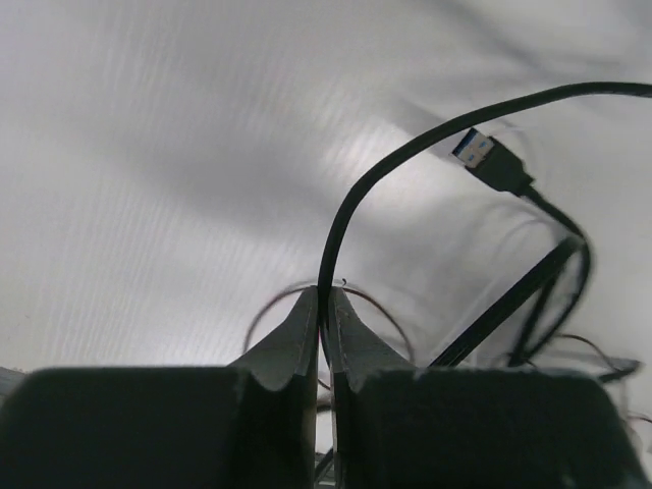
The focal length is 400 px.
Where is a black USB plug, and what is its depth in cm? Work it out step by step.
Location: (485, 157)
Edges: (481, 181), (507, 148)
Size in the image = sqrt((507 - 481)^2 + (181 - 148)^2) = 42 px
Actual size: about 1.9 cm
Distance = focal length * actual size / size in the image = 400 * 1.9 / 42 = 18.1 cm
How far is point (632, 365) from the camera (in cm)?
24.8
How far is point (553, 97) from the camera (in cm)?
18.3
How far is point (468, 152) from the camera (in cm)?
18.8
